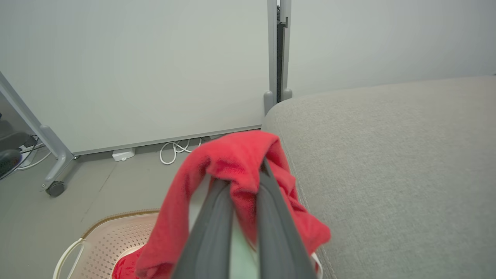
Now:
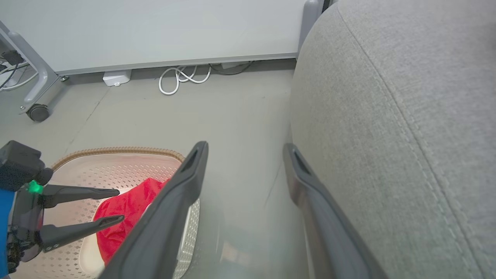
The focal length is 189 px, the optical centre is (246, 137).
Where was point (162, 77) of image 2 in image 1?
[162, 150]
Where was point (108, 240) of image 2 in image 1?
out of view
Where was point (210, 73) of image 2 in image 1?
[201, 143]
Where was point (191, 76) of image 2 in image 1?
[186, 148]
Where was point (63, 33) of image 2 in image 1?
[85, 125]
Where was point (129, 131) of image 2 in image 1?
[136, 198]
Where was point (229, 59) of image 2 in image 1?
[215, 132]
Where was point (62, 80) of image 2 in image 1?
[74, 158]
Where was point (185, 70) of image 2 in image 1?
[180, 143]
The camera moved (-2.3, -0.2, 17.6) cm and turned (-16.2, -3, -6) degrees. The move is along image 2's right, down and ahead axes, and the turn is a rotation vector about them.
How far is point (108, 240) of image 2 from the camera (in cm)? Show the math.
Same point in image 1: out of view, so can't triangulate
Depth: about 38.1 cm
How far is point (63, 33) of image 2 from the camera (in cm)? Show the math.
Same point in image 1: (85, 125)
Lens distortion: too large to triangulate
Depth: about 57.8 cm
